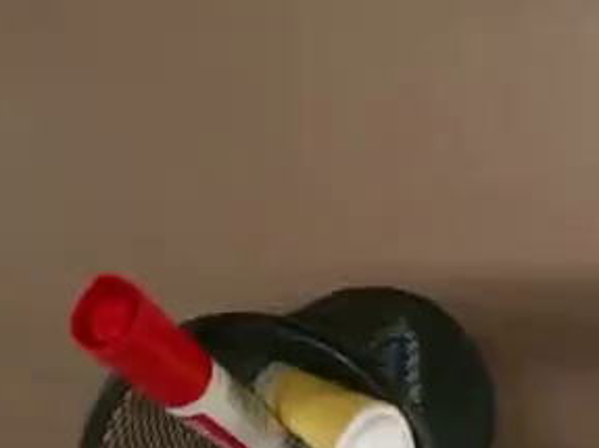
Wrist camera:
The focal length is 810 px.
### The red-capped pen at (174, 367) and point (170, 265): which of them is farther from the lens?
point (170, 265)

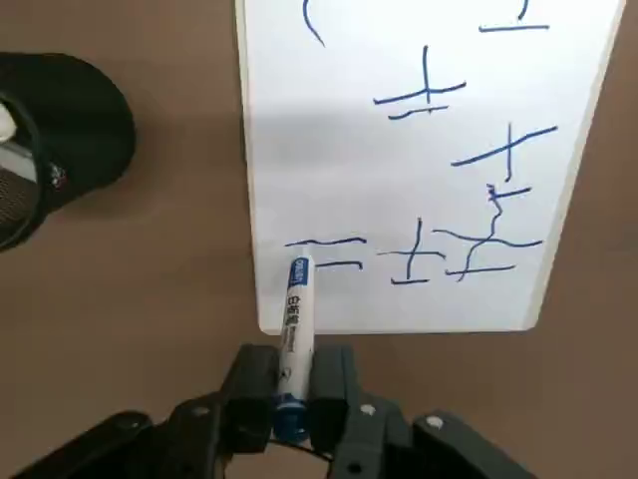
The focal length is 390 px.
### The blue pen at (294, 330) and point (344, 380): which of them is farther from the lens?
blue pen at (294, 330)

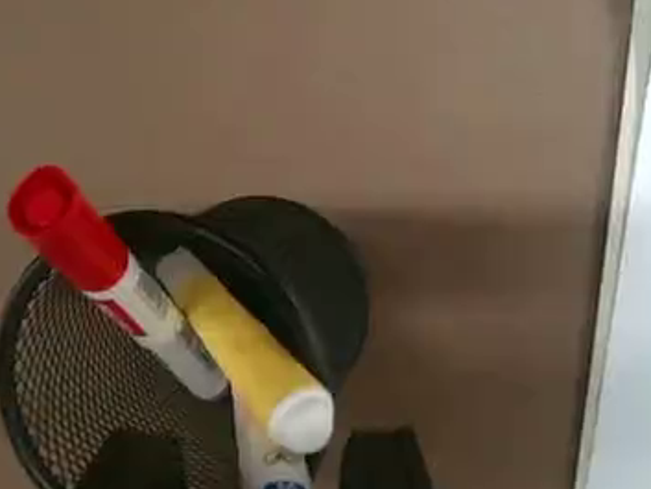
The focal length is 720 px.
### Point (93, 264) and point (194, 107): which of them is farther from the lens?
point (194, 107)

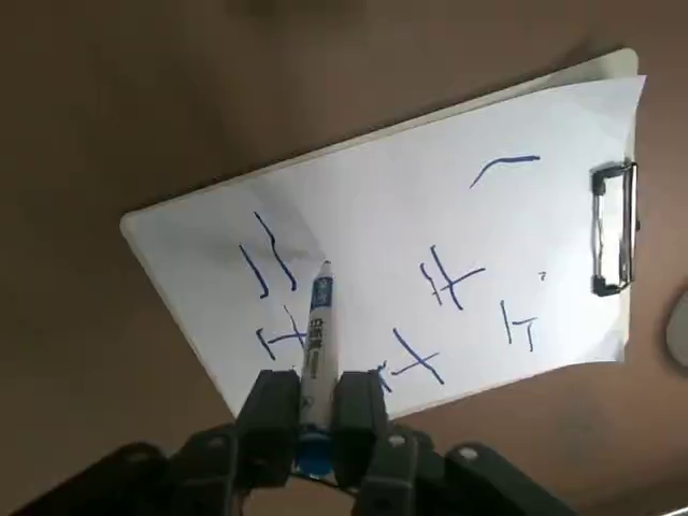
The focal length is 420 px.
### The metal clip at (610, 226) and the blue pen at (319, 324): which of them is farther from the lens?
metal clip

